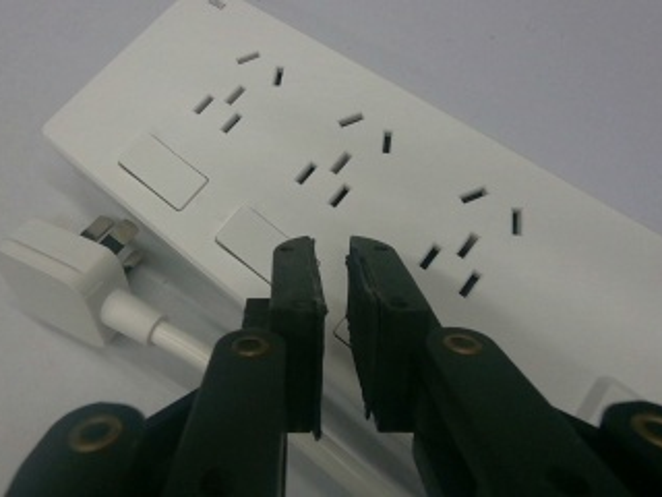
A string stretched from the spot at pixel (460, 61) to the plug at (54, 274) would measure 6.4 in.
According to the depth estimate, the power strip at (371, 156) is 5.4 in from the camera.
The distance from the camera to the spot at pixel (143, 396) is 5.5 in.
